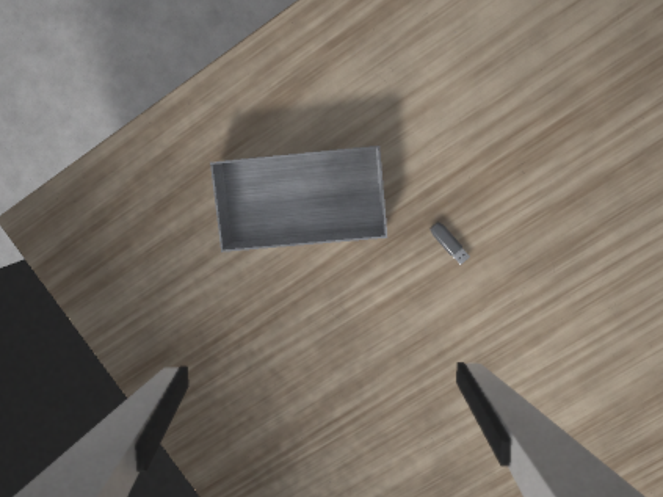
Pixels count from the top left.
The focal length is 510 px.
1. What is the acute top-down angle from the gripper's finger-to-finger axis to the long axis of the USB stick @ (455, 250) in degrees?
About 49 deg
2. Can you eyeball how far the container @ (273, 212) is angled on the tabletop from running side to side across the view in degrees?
About 5 deg
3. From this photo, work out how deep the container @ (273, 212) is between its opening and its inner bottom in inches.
About 1.4 inches
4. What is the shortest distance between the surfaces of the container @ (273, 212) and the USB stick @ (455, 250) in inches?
About 1.7 inches
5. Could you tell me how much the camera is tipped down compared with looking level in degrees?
About 78 deg
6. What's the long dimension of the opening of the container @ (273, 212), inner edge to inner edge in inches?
About 5.8 inches
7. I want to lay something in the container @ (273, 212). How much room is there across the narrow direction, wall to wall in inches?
About 3.1 inches
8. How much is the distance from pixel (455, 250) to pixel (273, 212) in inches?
About 7.0 inches
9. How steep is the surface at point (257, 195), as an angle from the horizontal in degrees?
About 0 deg
